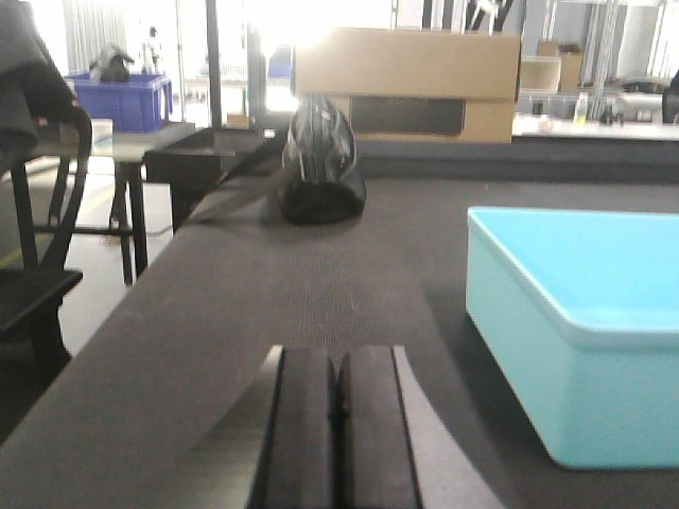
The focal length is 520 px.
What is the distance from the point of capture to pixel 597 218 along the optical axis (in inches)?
19.58

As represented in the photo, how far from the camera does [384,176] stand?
1124 mm

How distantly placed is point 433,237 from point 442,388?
36.0cm

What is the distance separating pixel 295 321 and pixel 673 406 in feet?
0.937

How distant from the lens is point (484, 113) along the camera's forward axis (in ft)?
3.642

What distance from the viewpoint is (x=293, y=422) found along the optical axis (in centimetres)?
8.8

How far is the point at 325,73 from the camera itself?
115.1 cm

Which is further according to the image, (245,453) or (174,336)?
(174,336)

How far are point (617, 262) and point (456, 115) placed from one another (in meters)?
0.659

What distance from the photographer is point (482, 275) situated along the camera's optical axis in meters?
0.470

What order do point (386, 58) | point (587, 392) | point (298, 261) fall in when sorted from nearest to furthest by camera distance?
point (587, 392) → point (298, 261) → point (386, 58)

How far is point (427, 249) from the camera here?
67.5cm

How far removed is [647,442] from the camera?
0.996 feet

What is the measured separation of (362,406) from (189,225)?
0.643 metres

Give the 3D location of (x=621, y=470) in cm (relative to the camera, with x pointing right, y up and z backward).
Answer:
(17.7, -14.3, -31.3)

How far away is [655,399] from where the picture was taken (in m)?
0.292

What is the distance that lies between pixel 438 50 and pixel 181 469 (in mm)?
1063

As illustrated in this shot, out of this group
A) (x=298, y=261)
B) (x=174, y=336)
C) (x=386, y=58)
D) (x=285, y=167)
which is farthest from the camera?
(x=386, y=58)

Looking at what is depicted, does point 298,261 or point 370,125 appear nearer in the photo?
point 298,261

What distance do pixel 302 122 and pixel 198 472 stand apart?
2.236ft

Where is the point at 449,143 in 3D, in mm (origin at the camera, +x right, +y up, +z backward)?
(254, 178, -1073)

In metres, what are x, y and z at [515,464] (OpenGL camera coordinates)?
(0.115, -0.142, -0.318)

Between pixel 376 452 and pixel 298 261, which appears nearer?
pixel 376 452
